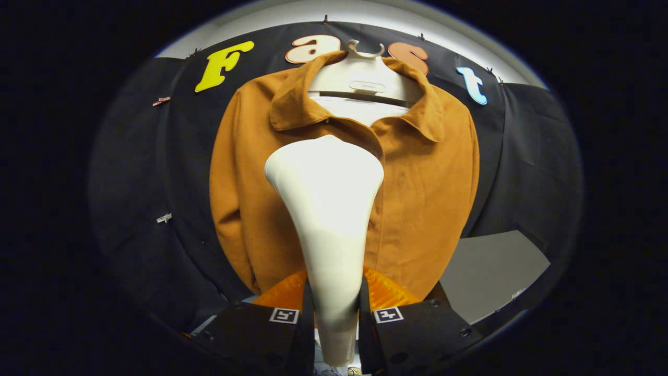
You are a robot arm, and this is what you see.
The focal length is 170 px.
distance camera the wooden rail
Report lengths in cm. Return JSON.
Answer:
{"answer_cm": null}
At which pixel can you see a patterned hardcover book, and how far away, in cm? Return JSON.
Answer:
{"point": null, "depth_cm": null}
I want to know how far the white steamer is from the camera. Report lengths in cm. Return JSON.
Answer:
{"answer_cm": 10.0}
